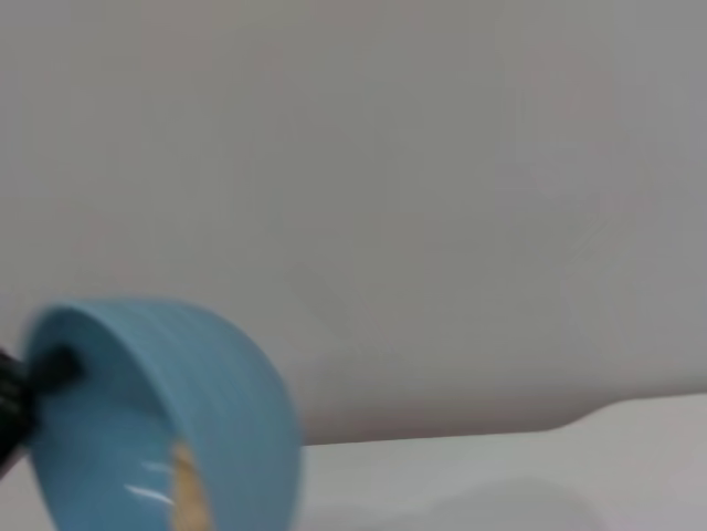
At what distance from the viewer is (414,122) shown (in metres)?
0.419

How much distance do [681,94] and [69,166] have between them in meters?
0.431

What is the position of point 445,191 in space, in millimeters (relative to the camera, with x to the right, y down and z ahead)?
(56, -50, 442)

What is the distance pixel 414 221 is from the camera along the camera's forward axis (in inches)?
18.27

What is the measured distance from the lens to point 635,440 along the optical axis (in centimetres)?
46.5

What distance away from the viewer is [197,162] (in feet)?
1.604

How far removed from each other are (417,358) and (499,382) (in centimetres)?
6.8

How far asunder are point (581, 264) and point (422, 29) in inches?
7.26

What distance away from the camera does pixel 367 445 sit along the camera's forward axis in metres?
0.600

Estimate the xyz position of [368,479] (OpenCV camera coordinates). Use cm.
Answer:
(0.6, 18.0, 57.0)

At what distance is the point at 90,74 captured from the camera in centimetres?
47.0

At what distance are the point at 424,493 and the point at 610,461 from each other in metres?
0.144

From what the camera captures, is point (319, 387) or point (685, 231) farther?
point (319, 387)

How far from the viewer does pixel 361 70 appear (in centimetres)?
41.0

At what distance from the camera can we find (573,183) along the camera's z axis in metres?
0.412

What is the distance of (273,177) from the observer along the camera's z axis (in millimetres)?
477

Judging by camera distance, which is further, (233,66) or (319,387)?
(319,387)

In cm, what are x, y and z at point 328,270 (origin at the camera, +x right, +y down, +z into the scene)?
(-2.5, 0.3, 51.5)

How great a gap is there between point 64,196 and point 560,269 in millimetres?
390

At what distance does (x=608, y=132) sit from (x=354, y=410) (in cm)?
33.7

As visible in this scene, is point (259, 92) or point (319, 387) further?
point (319, 387)
